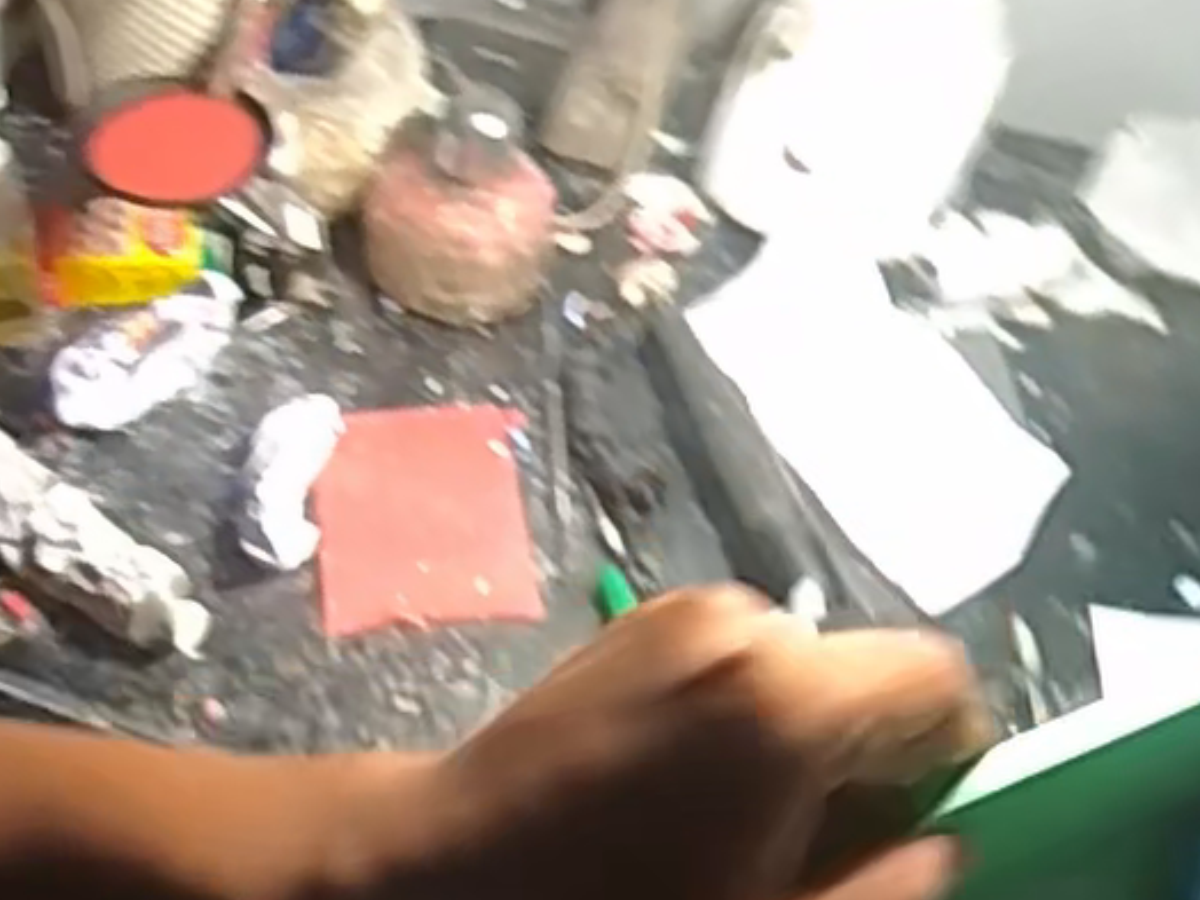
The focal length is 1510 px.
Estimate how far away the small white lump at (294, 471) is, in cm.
55.9
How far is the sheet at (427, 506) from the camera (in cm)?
56.9
